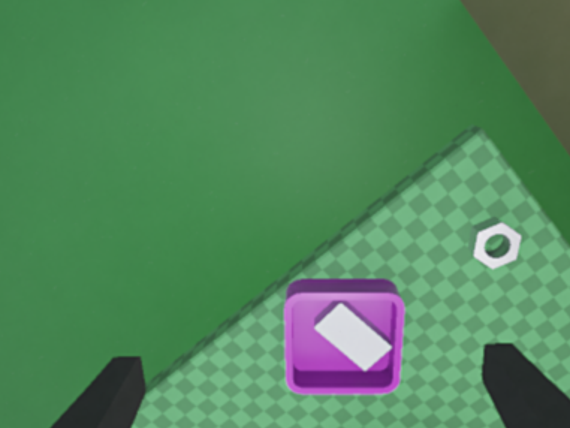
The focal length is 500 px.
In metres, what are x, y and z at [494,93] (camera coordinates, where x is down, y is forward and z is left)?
(-0.255, 1.044, -0.444)

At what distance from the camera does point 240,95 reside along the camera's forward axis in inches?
42.07

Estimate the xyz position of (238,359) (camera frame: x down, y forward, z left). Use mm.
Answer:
(126, 432, 39)

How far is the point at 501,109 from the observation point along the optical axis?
105.4 cm

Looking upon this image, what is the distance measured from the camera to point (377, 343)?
1.314 feet

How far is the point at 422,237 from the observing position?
0.391 metres

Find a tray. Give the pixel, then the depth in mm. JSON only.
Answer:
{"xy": [322, 353], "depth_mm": 423}

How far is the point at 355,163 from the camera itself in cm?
110.2

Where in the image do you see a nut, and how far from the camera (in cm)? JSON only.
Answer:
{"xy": [501, 250], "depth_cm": 38.3}

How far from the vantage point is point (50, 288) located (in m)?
1.225

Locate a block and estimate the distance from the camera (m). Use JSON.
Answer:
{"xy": [352, 332], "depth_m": 0.398}

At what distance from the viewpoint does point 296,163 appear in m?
1.108

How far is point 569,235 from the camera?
113.1 cm
